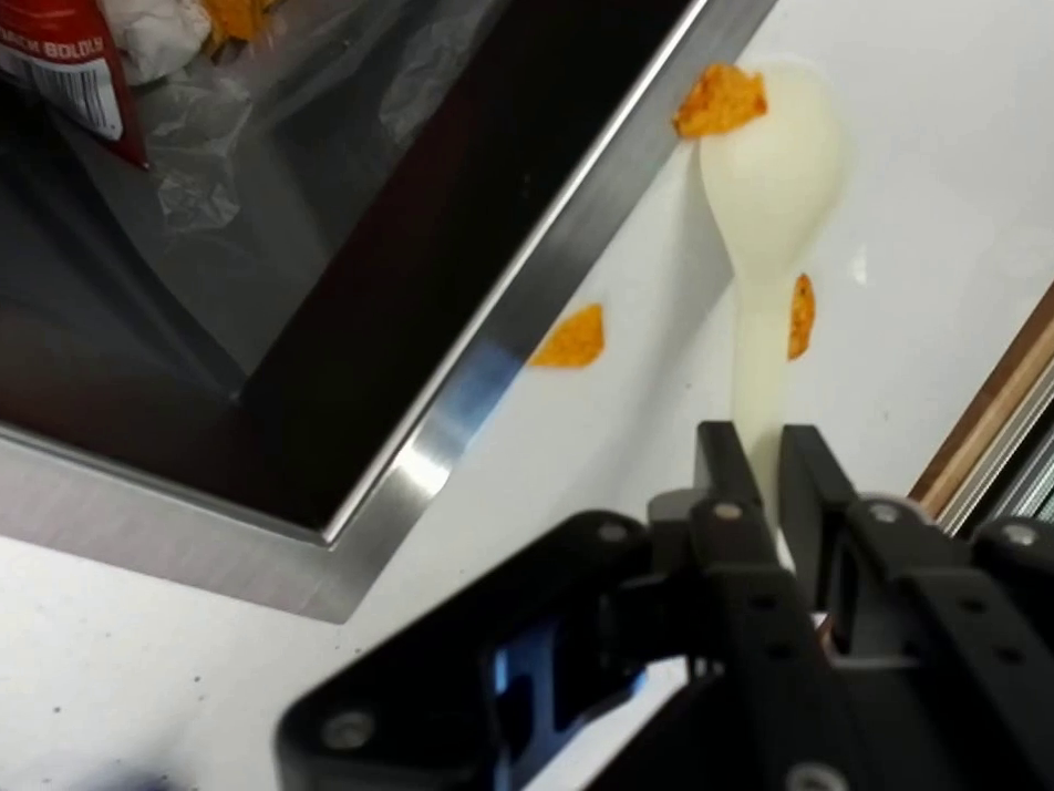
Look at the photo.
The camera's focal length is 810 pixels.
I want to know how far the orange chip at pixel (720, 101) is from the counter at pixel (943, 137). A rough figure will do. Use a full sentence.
From the orange chip to the counter it is 10 centimetres.
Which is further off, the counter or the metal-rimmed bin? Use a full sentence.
For the counter versus the metal-rimmed bin, the deeper object is the counter.
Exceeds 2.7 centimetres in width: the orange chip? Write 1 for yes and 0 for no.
0
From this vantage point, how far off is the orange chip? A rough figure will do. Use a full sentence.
The distance between the lens and the orange chip is 19 centimetres.
